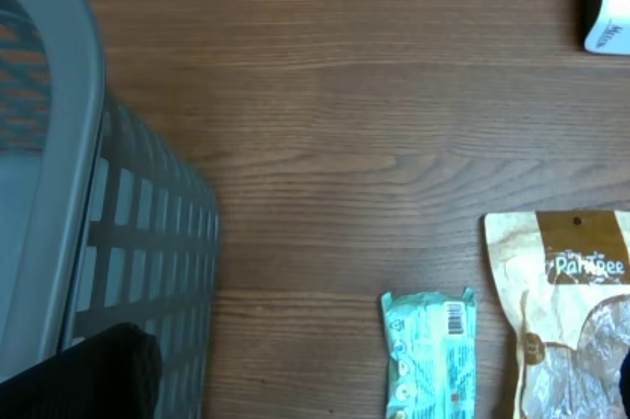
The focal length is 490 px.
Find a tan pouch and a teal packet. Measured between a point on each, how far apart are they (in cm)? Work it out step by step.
Tan pouch: pixel (577, 262), depth ~ 39.1 cm
Teal packet: pixel (430, 319), depth ~ 39.6 cm
Gap in the image plane ~ 12.6 cm
Depth gap = 39.6 - 39.1 = 0.5 cm
Distance = sqrt(gap in the image plane**2 + depth gap**2) = sqrt(12.6**2 + 0.5**2) = 12.6 cm
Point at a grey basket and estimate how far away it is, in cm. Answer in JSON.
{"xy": [59, 218], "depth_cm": 13.1}
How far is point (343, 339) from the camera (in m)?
0.414
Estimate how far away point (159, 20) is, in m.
0.468
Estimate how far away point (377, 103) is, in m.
0.450
